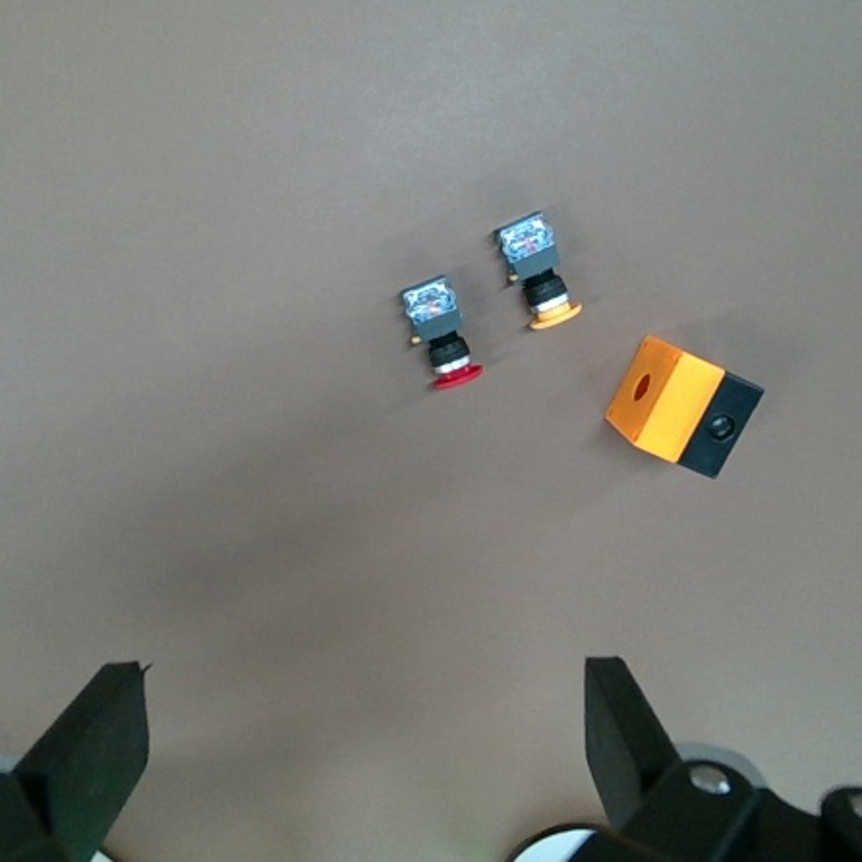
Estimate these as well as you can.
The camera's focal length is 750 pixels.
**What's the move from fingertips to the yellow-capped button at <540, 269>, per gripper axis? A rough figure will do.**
right 10 centimeters / up 11 centimeters / forward 37 centimeters

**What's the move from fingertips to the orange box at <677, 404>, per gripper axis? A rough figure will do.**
right 19 centimeters / up 2 centimeters / forward 34 centimeters

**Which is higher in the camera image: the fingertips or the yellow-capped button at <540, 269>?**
the yellow-capped button at <540, 269>

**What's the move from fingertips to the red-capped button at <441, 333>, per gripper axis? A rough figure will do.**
right 3 centimeters / up 6 centimeters / forward 38 centimeters

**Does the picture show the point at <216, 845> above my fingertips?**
no

